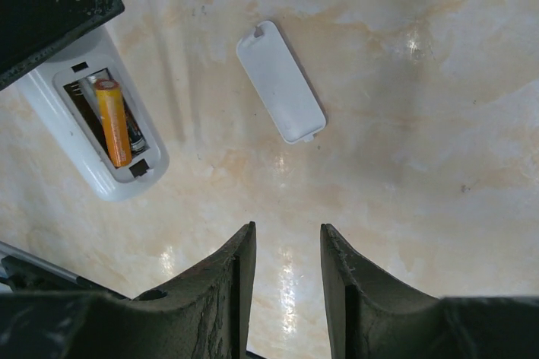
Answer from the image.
the orange battery at x=107, y=87 range from camera (cm) = 15.3
end effector lateral offset to the orange battery at x=107, y=87 (cm; positive means right) = -8.5
